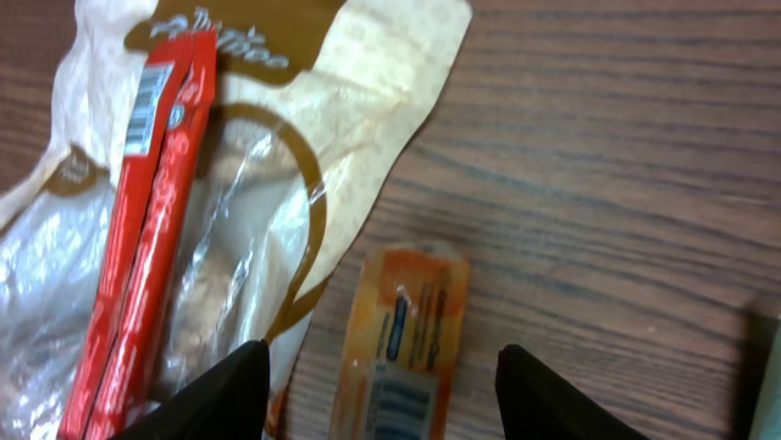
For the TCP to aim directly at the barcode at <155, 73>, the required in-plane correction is 7.5 cm left and 6.1 cm up.
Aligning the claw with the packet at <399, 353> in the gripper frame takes 0.3 cm right and 0.7 cm up.
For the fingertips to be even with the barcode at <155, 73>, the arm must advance 6.2 cm.
